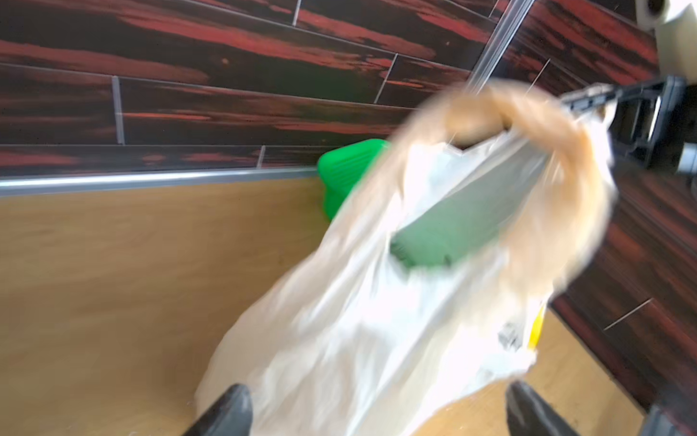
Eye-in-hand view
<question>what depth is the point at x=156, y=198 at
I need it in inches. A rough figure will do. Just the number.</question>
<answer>21</answer>
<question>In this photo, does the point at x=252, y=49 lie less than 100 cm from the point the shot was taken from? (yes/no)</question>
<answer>yes</answer>
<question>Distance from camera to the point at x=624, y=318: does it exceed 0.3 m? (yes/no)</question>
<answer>yes</answer>
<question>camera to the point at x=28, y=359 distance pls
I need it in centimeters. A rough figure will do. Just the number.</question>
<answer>34</answer>
